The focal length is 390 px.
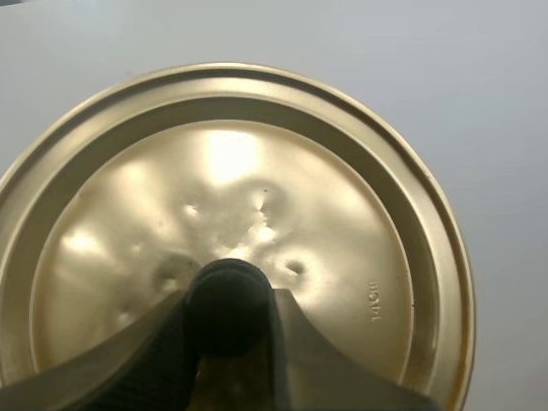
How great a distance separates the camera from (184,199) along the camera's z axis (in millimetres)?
151

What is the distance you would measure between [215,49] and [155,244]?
330 mm

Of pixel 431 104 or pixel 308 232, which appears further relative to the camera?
pixel 431 104

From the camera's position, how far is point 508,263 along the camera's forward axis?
1.364 ft

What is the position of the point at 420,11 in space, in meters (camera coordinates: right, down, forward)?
(0.159, -0.212, 0.422)

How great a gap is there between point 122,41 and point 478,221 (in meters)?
0.43

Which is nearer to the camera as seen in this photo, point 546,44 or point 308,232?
point 308,232

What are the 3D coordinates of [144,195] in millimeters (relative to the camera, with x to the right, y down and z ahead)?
(-50, -4, 151)

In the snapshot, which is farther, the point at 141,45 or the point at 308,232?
the point at 141,45

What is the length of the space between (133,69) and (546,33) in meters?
0.45

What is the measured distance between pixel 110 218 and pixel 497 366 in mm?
448

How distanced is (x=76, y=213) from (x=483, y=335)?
1.413 ft

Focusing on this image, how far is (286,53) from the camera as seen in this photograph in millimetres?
419

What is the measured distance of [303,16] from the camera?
42.3 centimetres

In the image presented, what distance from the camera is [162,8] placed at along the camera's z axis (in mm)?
425

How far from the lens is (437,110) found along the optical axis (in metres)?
0.41

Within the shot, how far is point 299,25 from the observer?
42.2 cm

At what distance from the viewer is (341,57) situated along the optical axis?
418mm

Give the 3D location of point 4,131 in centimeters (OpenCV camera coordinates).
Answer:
(-28.5, -7.8, 40.8)

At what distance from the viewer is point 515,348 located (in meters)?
0.42

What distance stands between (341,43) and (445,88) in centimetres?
12.1
